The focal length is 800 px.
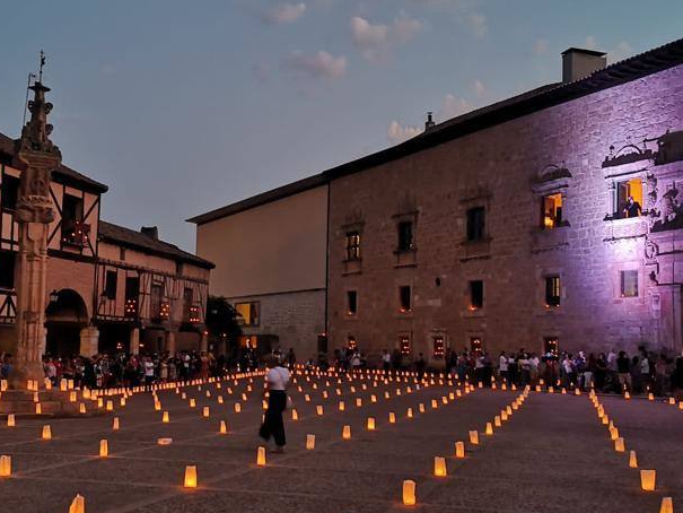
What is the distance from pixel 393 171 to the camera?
4691 cm

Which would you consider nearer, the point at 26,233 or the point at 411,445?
the point at 411,445

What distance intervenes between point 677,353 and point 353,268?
2230cm

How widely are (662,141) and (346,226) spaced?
74.9 feet

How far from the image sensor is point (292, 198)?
57.1 meters

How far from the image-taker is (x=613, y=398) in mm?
28962

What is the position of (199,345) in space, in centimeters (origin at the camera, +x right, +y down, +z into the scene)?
(-897, 559, 4952)

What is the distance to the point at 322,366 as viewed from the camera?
1957 inches

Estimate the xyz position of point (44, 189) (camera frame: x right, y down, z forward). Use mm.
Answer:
(-7513, -1699, 19667)

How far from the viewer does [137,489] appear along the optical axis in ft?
30.0

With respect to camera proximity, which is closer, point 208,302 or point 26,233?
point 26,233

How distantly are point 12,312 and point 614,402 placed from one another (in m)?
22.1

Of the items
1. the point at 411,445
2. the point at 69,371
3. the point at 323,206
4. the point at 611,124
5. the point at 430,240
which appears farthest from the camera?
the point at 323,206

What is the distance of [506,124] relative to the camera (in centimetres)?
3891

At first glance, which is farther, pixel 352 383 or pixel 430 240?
pixel 430 240

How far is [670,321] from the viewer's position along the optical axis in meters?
30.5

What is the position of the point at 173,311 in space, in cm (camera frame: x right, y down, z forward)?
(-956, 312, 4459)

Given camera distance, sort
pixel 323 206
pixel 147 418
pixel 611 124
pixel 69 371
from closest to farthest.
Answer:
pixel 147 418, pixel 69 371, pixel 611 124, pixel 323 206

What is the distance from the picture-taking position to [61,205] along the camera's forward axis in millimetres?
33166

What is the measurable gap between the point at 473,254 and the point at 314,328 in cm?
1601

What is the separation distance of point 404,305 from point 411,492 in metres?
36.4

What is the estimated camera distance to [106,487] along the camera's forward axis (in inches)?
364

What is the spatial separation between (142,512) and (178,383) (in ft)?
86.1
